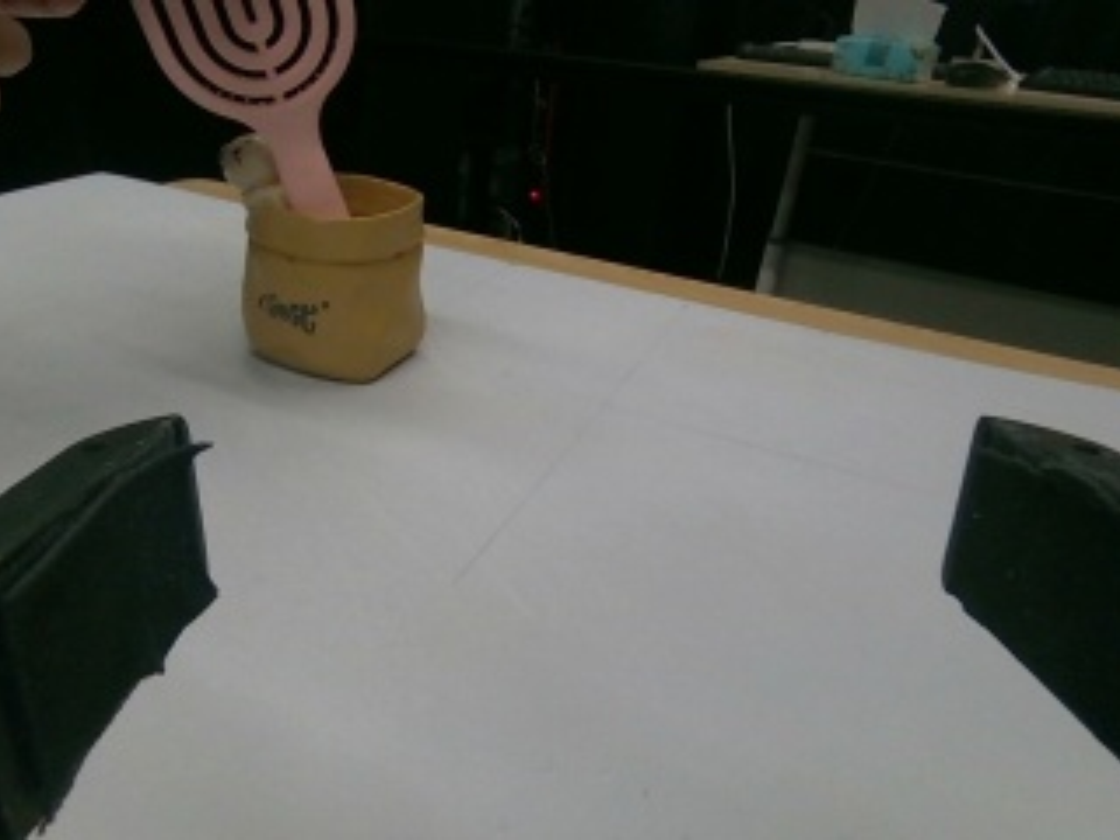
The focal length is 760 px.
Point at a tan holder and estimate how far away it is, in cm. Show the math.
Pixel: (334, 295)
Edges: (246, 278), (418, 278)
Span in the image = 418 − 246 = 172 px
Actual span ≈ 7.5 cm
Distance from the camera = focal length × actual span ÷ span in the image = 760 × 7.5 ÷ 172 = 33.1 cm
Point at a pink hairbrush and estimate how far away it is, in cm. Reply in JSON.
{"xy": [257, 61], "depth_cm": 29.3}
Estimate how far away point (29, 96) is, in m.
1.19
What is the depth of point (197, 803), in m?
0.17
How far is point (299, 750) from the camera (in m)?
0.18
